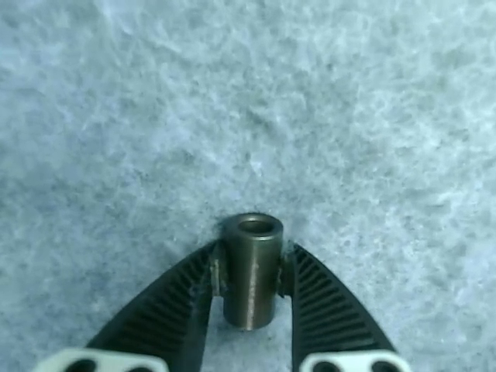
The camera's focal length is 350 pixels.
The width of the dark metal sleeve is 17 mm.
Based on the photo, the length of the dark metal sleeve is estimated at 38 mm.
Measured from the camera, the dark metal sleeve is 108 mm away.
